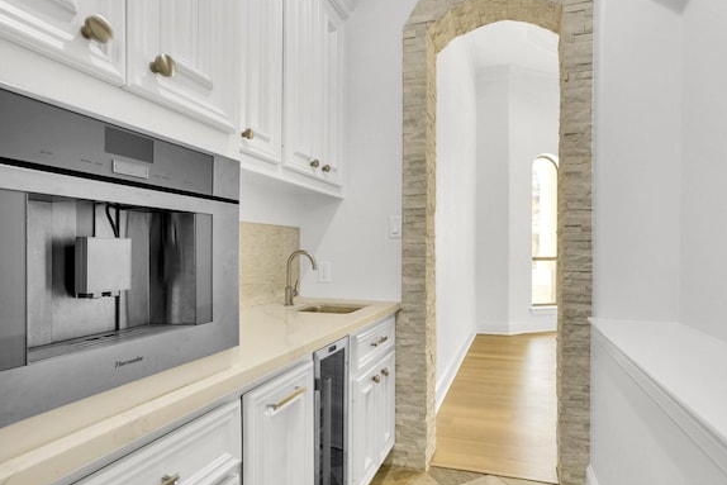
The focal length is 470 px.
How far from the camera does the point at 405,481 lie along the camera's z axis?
2281 mm

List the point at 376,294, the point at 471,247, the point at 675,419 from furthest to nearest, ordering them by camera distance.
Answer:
the point at 471,247, the point at 376,294, the point at 675,419

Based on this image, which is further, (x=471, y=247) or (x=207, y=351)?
(x=471, y=247)

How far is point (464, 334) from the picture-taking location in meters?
4.91

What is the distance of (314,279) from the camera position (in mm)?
2576

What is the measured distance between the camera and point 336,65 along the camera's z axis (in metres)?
2.43

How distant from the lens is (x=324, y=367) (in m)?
1.57

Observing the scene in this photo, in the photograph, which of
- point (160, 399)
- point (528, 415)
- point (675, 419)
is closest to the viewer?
point (160, 399)

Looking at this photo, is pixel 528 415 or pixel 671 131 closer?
pixel 671 131

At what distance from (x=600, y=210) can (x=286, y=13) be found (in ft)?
5.15

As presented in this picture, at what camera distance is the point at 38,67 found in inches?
28.4

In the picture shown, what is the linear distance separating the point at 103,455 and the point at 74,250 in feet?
1.08

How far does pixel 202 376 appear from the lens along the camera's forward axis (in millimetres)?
988

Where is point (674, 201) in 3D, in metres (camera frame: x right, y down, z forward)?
(1.26, -0.16, 1.92)

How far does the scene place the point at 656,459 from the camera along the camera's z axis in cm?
124

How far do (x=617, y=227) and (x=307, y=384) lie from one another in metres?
1.46

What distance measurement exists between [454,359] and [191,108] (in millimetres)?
3533

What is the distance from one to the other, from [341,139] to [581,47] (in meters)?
1.21

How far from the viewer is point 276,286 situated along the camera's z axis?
93.3 inches

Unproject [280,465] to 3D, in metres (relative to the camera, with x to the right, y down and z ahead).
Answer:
(-0.23, 0.61, 1.27)

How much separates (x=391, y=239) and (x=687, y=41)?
58.8 inches

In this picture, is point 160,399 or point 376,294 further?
point 376,294

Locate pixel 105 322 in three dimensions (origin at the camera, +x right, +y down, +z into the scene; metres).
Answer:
(-0.48, 0.15, 0.86)
